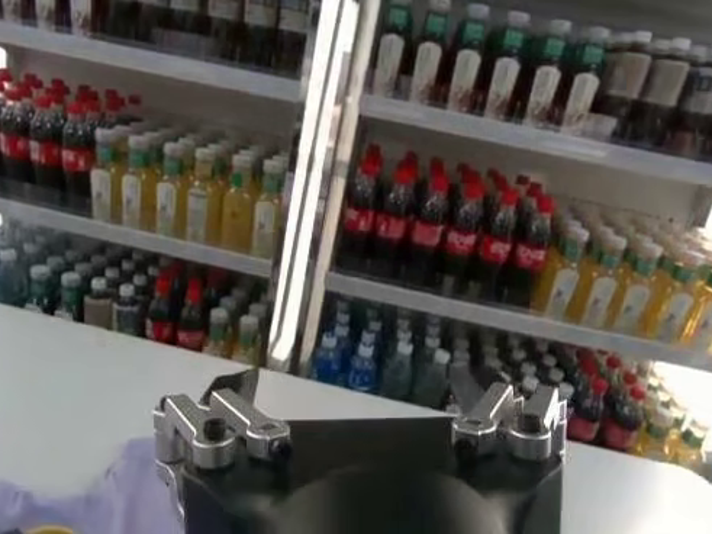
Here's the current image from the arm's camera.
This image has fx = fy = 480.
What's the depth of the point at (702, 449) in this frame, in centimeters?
That's 101.1 centimeters.
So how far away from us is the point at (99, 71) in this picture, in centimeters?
125.8 centimeters, roughly.
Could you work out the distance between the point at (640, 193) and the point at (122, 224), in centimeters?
roughly 128.0 centimeters
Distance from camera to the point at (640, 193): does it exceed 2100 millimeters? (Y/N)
N
